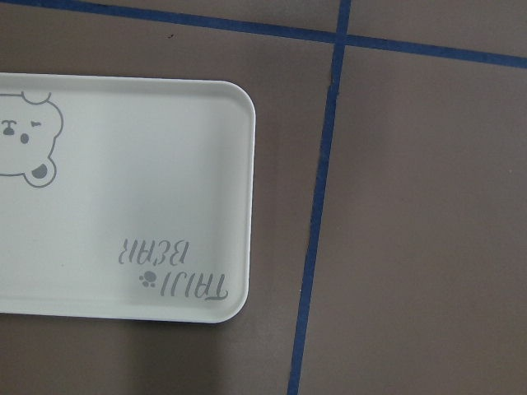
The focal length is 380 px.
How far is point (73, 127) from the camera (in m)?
0.36
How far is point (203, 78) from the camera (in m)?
0.36
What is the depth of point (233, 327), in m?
0.36
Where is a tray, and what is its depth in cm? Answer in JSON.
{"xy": [127, 172], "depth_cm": 36.1}
